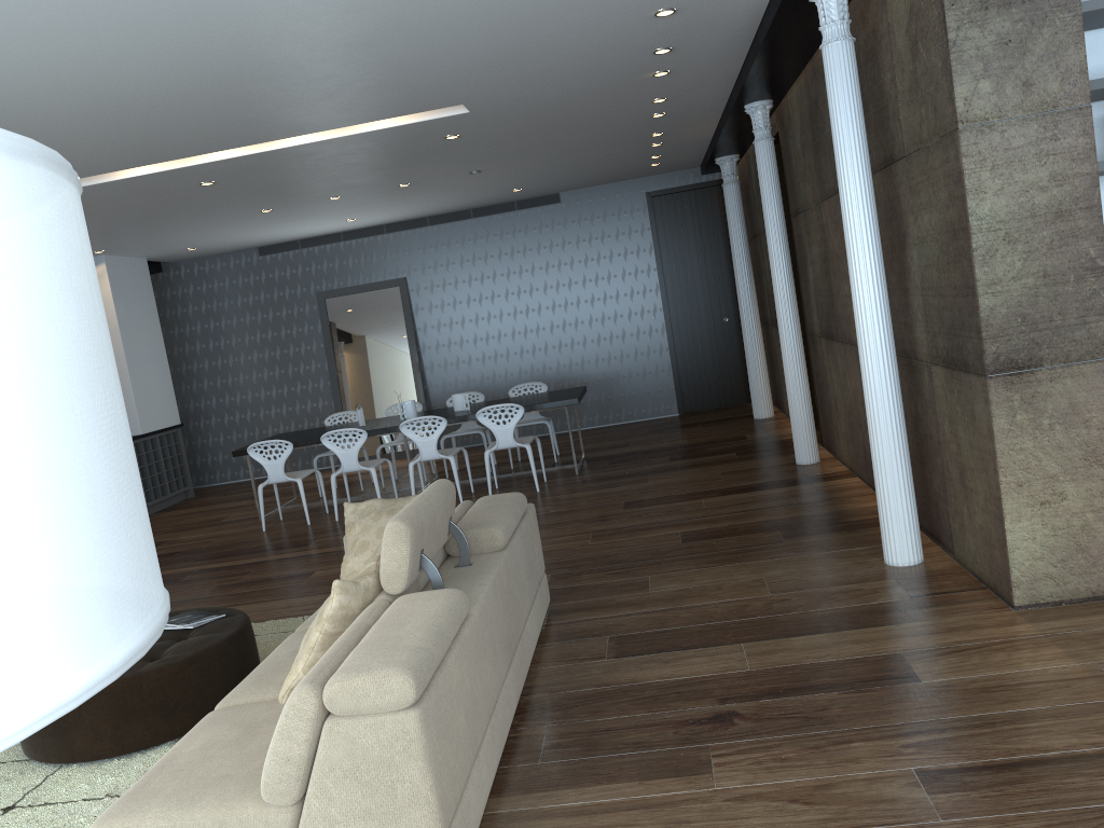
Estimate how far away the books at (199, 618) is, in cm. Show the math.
Endpoints: (168, 619), (225, 616)
Physical span ≈ 27.8 cm
Span in the image = √((225 - 168)² + (619 - 616)²) = 57 px
Focal length ≈ 960 px
Depth = focal length × physical span / span in the image = 960 × 27.8 / 57 = 468.2 cm
